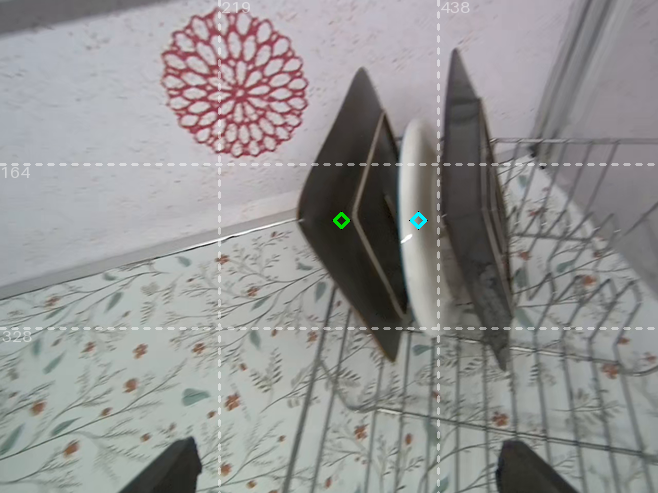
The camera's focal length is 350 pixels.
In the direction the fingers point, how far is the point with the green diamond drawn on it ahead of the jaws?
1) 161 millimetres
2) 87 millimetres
1
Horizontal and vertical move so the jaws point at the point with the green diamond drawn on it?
left by 3 millimetres and up by 7 millimetres
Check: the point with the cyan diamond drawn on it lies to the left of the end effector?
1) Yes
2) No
2
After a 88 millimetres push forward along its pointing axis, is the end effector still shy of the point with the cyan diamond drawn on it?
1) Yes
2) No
1
